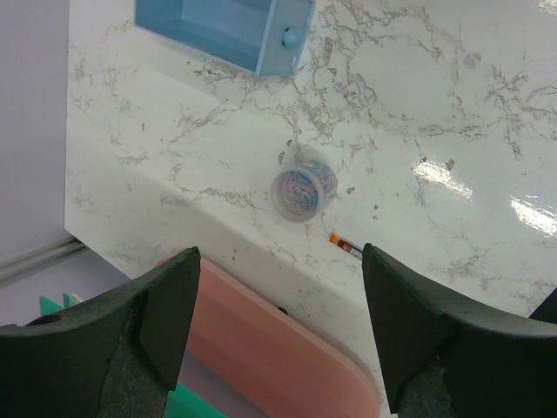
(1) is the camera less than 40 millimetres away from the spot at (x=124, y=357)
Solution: No.
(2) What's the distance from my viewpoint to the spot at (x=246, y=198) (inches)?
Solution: ~17.7 inches.
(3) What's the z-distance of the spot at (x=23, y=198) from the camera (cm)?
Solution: ~57.4 centimetres.
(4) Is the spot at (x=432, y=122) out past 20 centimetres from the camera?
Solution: Yes.
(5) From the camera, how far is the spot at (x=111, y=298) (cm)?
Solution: ~8.9 centimetres.
